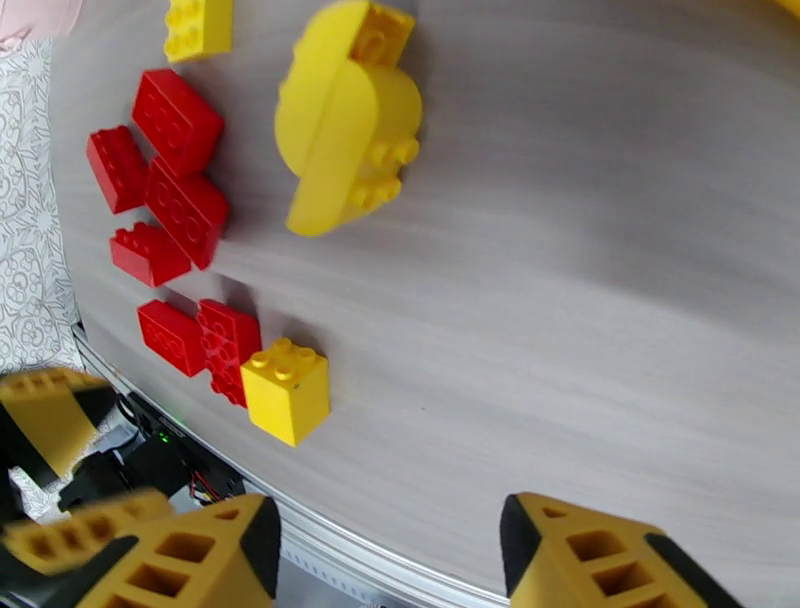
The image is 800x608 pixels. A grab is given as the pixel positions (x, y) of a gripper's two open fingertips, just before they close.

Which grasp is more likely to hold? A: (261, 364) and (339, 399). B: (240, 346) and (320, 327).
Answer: A

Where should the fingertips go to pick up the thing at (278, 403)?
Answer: [[264, 330], [334, 430]]

